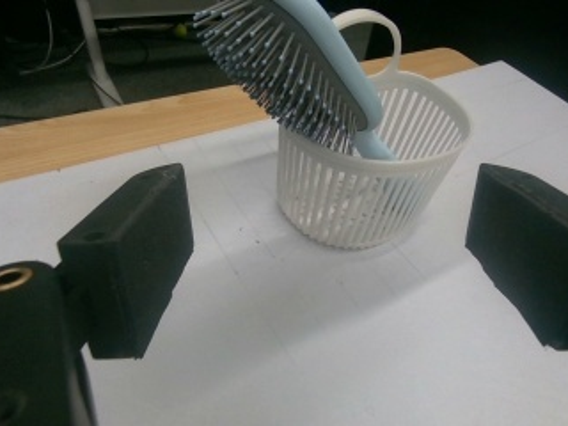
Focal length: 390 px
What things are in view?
Hairbrush, white basket, white surface, wooden edge, gripper fingers, cables

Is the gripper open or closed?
Open

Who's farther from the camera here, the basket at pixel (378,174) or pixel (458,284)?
Of the basket at pixel (378,174) and pixel (458,284), the one with the larger depth is pixel (458,284).

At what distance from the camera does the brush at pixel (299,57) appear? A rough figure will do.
The camera's distance to the brush at pixel (299,57) comes out to 18 cm.

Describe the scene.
A light blue hairbrush rests handle-down in a white slatted plastic basket on a white surface with a wooden edge behind it. Two dark gripper fingers reach in from the left and right sides. The background is dark, with a pale leg-like post and some cables at the upper left.

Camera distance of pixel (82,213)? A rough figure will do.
The z-distance from the camera to pixel (82,213) is 29 cm.

